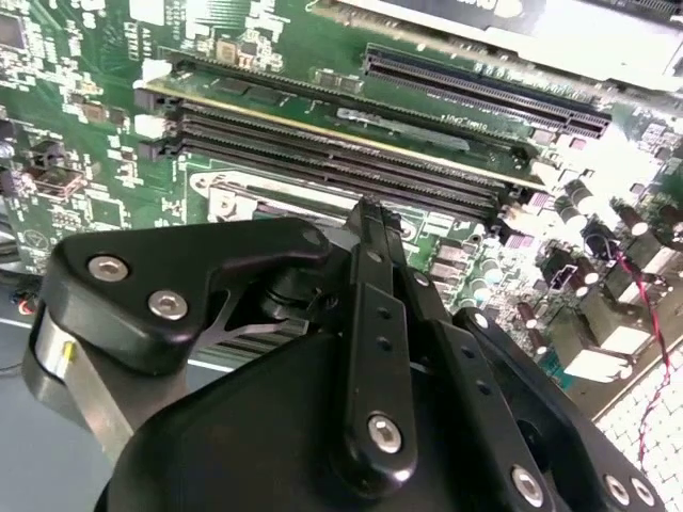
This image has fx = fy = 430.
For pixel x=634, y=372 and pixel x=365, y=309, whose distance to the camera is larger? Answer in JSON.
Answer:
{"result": "pixel x=634, y=372"}
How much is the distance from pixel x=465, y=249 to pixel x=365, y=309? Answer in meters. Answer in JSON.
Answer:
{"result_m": 0.121}
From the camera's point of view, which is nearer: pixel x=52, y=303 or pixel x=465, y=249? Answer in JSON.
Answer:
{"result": "pixel x=52, y=303"}
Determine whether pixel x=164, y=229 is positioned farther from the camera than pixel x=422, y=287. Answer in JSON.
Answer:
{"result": false}
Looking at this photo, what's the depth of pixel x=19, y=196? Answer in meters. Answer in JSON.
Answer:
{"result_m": 0.200}
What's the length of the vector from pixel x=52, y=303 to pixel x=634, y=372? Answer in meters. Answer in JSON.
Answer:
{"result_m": 0.223}
